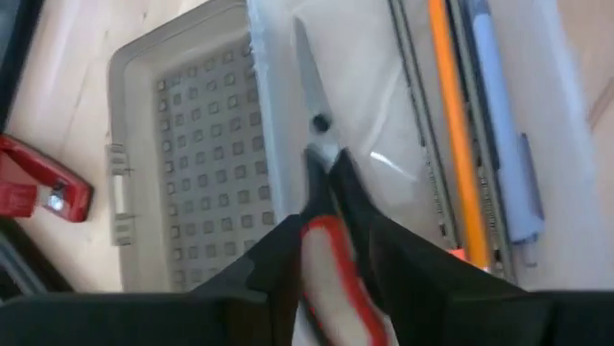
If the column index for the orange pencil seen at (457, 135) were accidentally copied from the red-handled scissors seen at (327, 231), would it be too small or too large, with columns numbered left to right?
Too small
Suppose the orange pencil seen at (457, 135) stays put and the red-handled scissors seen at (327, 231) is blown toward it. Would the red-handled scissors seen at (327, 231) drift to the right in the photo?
Yes
